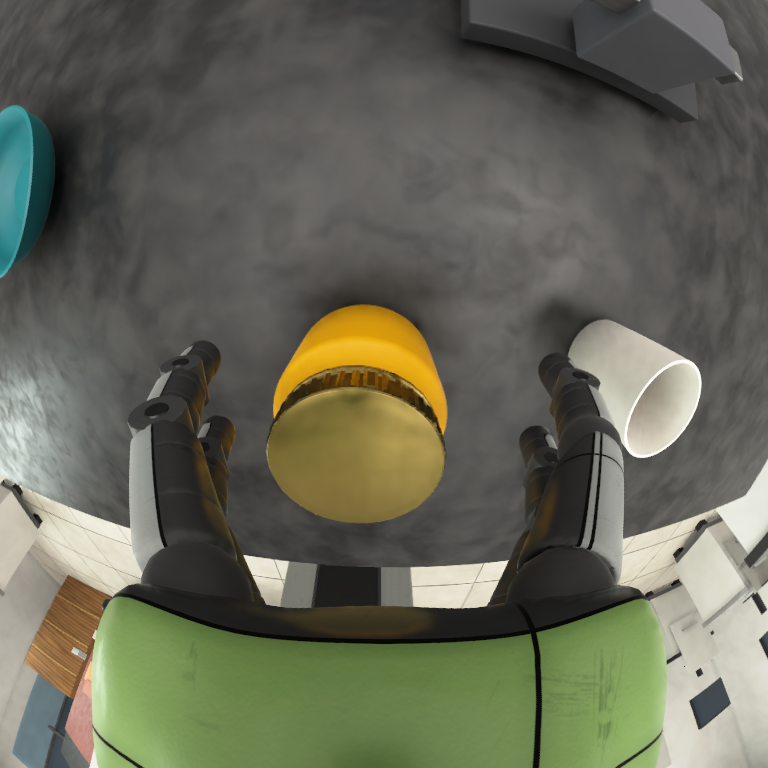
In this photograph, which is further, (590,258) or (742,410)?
(742,410)

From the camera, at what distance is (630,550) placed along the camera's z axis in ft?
5.843

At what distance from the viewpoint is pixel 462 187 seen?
0.170m

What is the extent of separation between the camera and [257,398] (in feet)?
0.773

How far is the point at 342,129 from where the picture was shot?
0.153m

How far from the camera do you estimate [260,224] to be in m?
0.179

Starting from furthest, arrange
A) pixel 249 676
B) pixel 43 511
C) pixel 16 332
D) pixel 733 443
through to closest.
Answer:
pixel 43 511 > pixel 733 443 > pixel 16 332 > pixel 249 676

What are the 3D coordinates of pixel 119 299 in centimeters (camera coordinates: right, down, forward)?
(-20.7, -6.6, 19.5)

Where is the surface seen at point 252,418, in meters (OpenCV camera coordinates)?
(-0.103, 0.027, 0.244)

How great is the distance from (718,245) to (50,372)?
667 millimetres

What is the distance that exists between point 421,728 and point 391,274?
8.02 inches

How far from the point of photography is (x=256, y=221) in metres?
0.178

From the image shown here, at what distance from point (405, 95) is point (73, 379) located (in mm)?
371

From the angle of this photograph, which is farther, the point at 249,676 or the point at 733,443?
the point at 733,443

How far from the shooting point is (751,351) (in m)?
0.215

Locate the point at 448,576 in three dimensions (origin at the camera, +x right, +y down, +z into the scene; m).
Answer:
(0.382, 1.141, 1.706)

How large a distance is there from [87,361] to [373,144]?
0.299 meters

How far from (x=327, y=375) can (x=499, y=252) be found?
0.452 ft

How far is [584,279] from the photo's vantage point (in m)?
0.194

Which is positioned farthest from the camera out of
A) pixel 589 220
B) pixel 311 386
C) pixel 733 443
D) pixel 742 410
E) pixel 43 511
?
pixel 43 511

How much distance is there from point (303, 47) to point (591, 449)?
24.9cm

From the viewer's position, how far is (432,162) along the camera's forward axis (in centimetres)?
16.4

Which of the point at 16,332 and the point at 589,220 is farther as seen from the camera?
the point at 16,332
